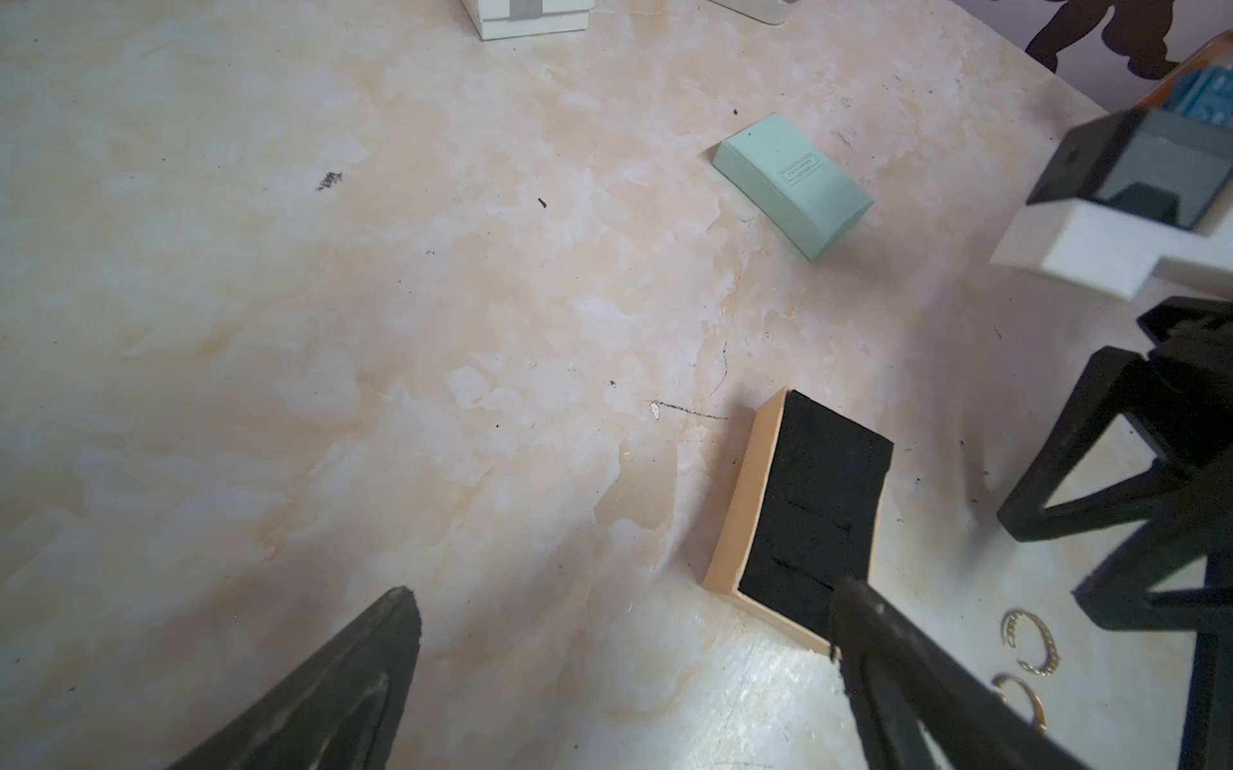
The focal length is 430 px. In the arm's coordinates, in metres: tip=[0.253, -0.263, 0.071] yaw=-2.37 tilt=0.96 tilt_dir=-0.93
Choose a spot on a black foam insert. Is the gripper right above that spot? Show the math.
Black foam insert: pixel (811, 547)
Spot straight below the gripper: (587, 610)
Offset right in the picture ≈ 0.075 m
Offset up in the picture ≈ 0.019 m
Picture right, in the arm's axes = (cos(yaw), sin(yaw)) = (cos(-2.37), sin(-2.37)) = (-0.717, -0.697)
Picture up, in the arm's axes = (-sin(yaw), cos(yaw)) = (0.697, -0.717)
Move = offset right · picture right + offset up · picture up = 0.075 · (-0.717, -0.697) + 0.019 · (0.697, -0.717) = (-0.041, -0.066) m
New position = tip + move = (0.253, -0.263) + (-0.041, -0.066) = (0.212, -0.329) m
Length of the move = √((-0.041)² + (-0.066)²) = 0.078 m
Lined up (within 0.02 m)? 0.078 ≥ 0.02, so no
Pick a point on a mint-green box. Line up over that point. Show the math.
Mint-green box: pixel (768, 158)
Spot straight below the gripper: (587, 610)
Offset right in the picture ≈ 0.092 m
Offset up in the picture ≈ 0.212 m
Picture right, in the arm's axes = (cos(yaw), sin(yaw)) = (cos(-2.37), sin(-2.37)) = (-0.717, -0.697)
Picture up, in the arm's axes = (-sin(yaw), cos(yaw)) = (0.697, -0.717)
Move = offset right · picture right + offset up · picture up = 0.092 · (-0.717, -0.697) + 0.212 · (0.697, -0.717) = (0.082, -0.216) m
New position = tip + move = (0.253, -0.263) + (0.082, -0.216) = (0.335, -0.479) m
Length of the move = √(0.082² + (-0.216)²) = 0.231 m
Lined up already (within 0.02 m)? 0.231 ≥ 0.02, so no
